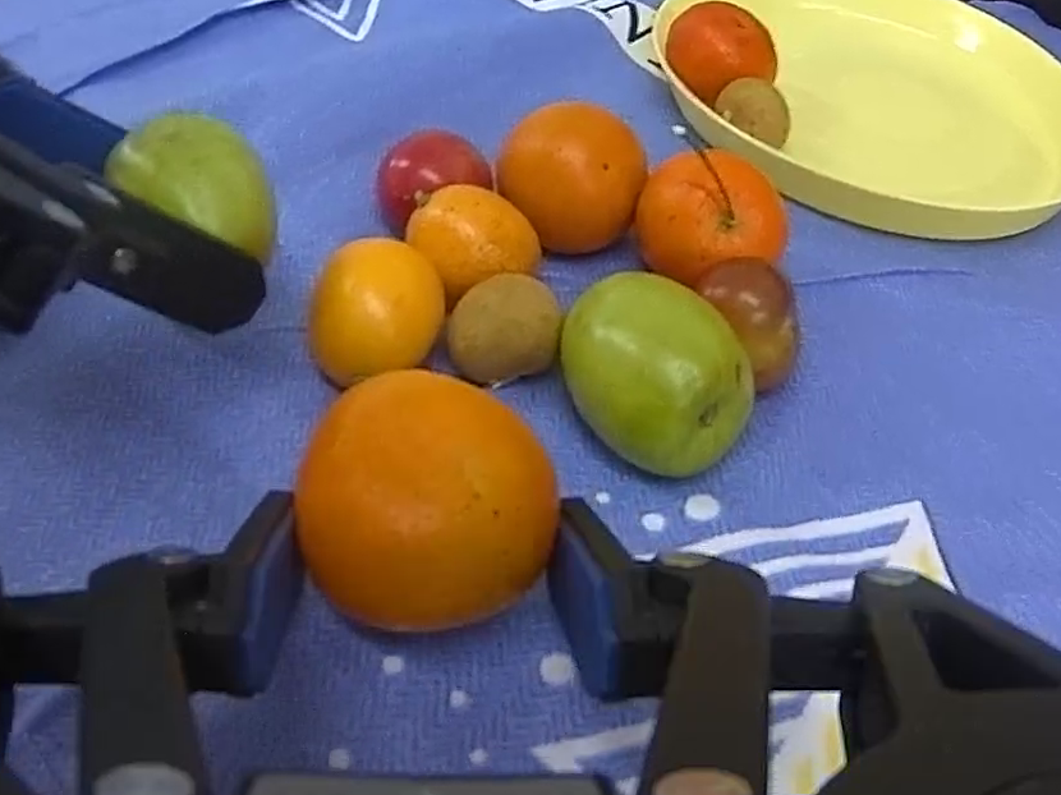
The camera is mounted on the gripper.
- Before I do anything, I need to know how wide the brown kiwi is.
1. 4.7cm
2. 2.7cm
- 2.
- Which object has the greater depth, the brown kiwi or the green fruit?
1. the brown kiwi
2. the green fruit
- 1.
